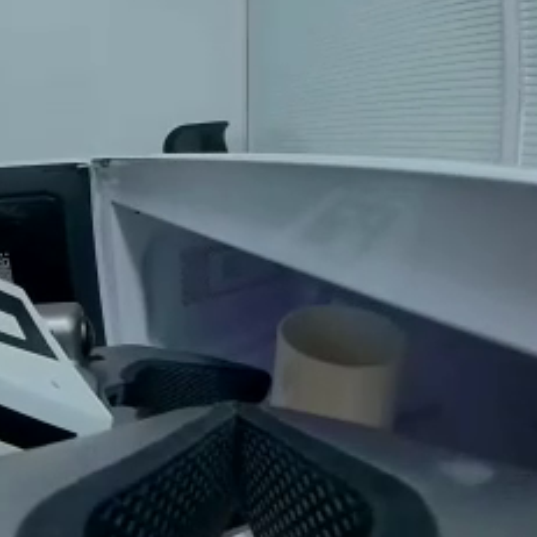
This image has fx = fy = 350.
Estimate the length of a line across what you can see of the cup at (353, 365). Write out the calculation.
Real span ≈ 7.3 cm
Opposite edges: (276, 353), (397, 373)
Apparent span = √((397 - 276)² + (373 - 353)²) = 123 px
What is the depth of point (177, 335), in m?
0.31
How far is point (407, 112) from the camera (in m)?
0.93
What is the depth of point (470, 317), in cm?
6.3
